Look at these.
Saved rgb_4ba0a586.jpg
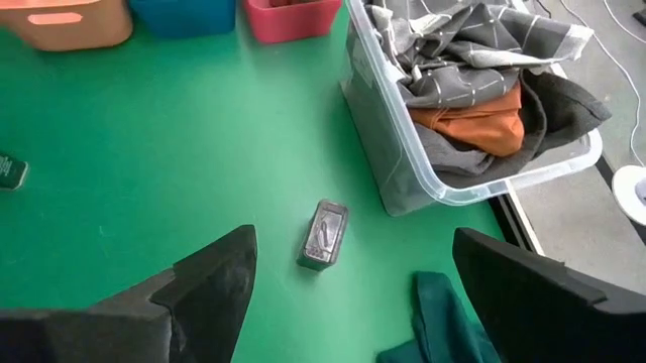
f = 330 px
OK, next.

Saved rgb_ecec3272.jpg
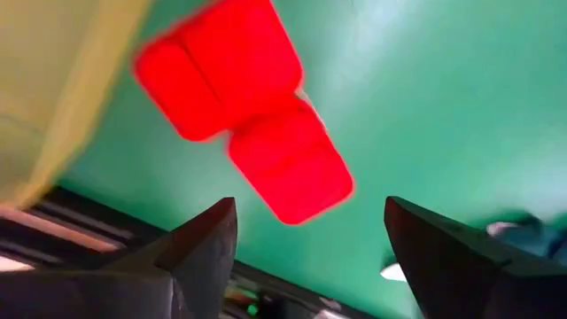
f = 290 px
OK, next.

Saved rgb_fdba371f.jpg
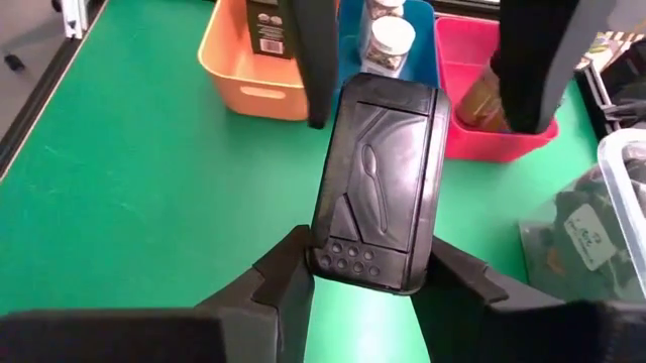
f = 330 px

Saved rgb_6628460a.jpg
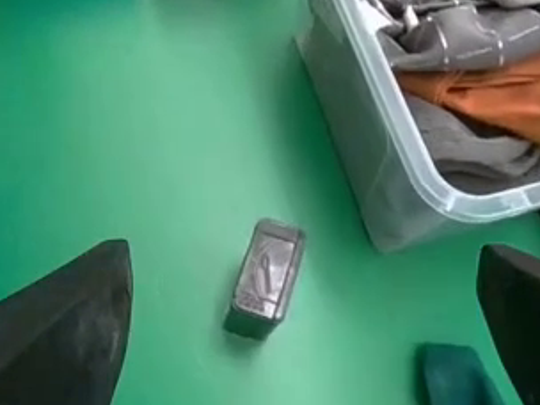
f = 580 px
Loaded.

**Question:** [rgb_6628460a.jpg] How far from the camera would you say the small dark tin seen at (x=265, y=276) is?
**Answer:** 13.0 inches

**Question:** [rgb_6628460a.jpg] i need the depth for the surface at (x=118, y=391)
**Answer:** 14.8 inches

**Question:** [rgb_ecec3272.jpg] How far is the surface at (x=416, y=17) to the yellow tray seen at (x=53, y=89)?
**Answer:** 9.9 inches

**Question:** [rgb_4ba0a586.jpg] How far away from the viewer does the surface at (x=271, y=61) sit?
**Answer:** 17.9 inches

